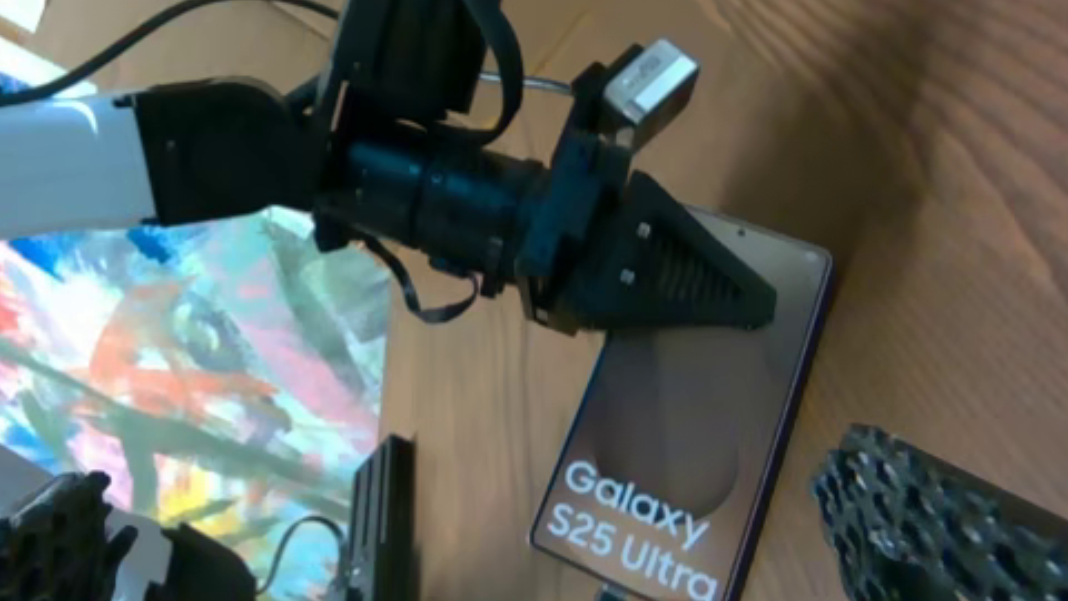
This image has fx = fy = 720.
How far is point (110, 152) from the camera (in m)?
0.29
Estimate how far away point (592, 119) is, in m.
0.32
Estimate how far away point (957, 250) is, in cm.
26.1
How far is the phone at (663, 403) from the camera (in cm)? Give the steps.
Physical span ≈ 7.8 cm
Edge pixels: (591, 379), (785, 444)
Span in the image = √((785 - 591)² + (444 - 379)²) = 205 px
Depth = focal length · physical span / span in the image = 720 · 7.8 / 205 = 27.4 cm
